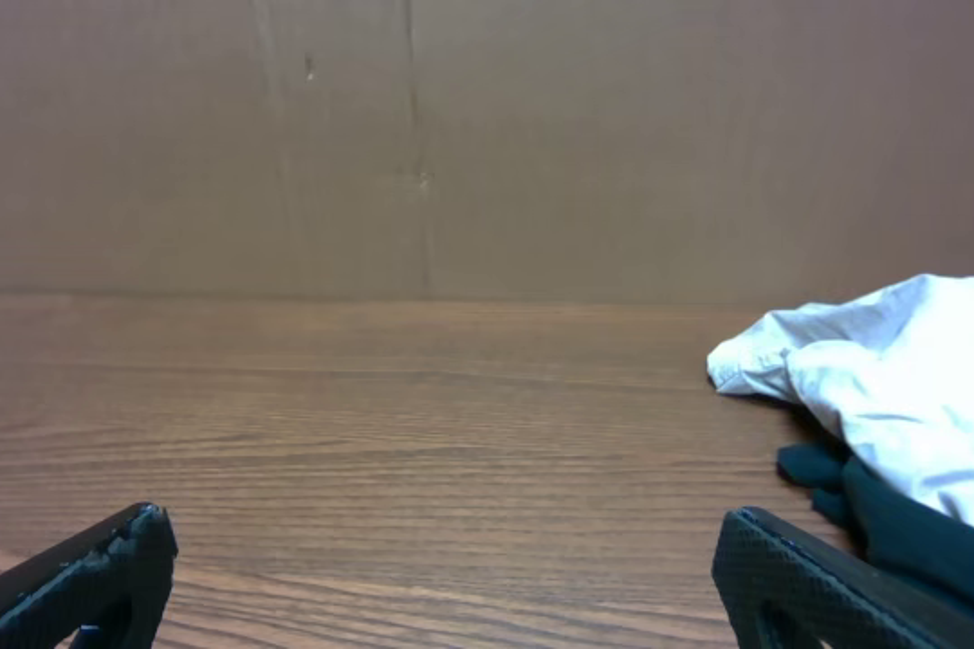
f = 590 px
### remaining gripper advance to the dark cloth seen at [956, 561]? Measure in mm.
106

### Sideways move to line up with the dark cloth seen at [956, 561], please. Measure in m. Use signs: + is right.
0.210

